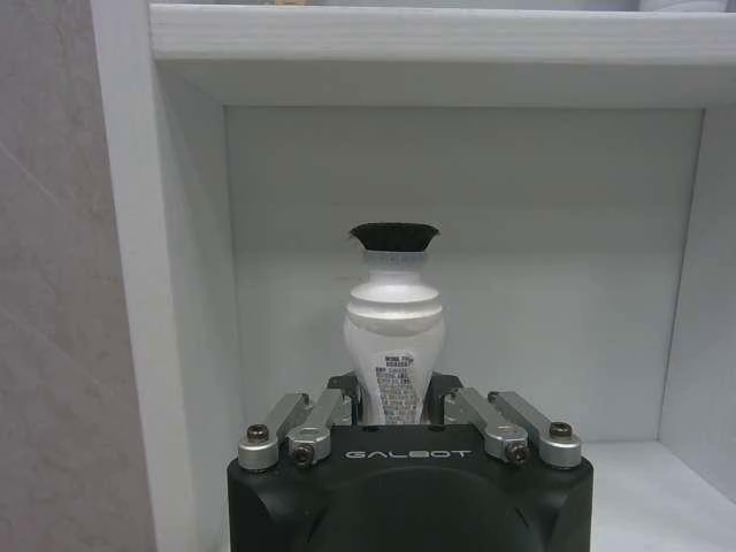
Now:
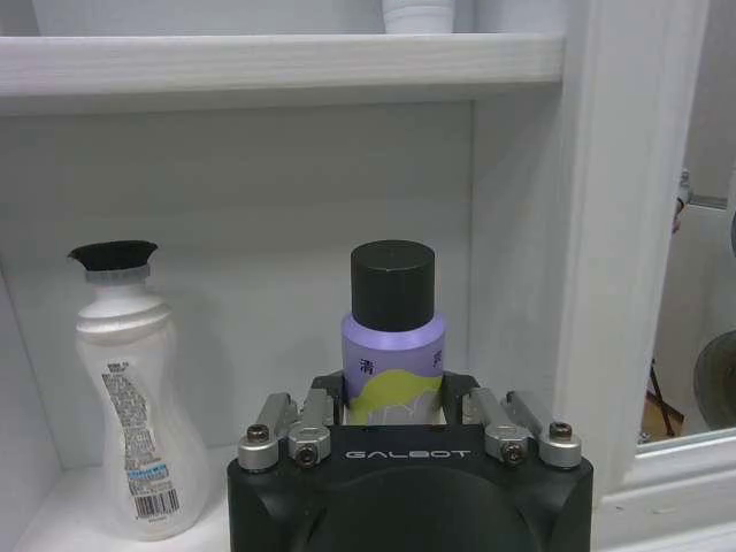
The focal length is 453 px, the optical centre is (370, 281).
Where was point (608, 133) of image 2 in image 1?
out of view
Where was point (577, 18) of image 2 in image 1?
out of view
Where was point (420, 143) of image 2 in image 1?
[644, 149]
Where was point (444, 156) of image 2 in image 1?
[667, 164]
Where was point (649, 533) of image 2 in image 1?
out of view
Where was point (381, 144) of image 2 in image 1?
[604, 148]
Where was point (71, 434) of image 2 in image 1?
hidden
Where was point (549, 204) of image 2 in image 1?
out of view
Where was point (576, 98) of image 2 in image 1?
out of view
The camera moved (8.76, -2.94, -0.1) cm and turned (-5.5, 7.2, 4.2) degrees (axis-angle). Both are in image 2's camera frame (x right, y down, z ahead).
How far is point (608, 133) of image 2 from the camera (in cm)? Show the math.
Same point in image 1: out of view, so can't triangulate
Depth by eye ≈ 16.4 cm
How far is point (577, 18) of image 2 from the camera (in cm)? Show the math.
Same point in image 1: out of view, so can't triangulate
Depth by eye ≈ 15.7 cm
